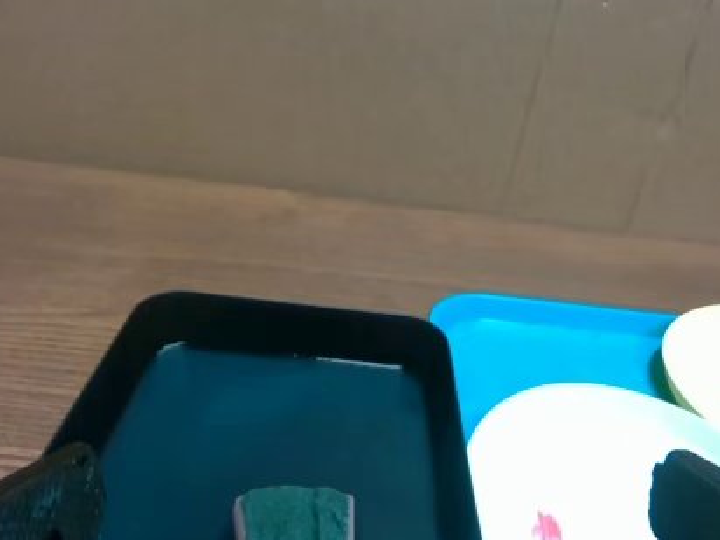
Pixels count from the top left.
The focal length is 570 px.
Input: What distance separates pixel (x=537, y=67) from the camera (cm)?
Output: 54.7 cm
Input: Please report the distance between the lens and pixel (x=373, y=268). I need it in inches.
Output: 19.2 in
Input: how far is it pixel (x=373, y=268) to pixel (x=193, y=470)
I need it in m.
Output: 0.245 m
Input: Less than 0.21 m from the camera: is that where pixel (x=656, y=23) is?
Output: nope
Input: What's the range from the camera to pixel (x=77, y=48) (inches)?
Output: 21.6 in
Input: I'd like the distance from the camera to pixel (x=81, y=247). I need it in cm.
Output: 46.4 cm
